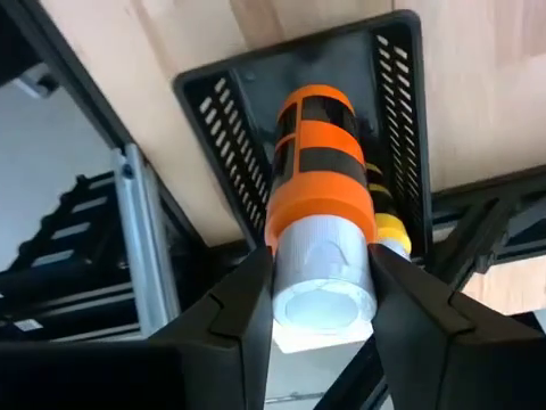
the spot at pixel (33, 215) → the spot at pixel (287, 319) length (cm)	165.0
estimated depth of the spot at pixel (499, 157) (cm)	24.8
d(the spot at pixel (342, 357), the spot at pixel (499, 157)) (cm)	204.3
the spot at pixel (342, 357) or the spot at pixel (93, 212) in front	spot at pixel (93, 212)
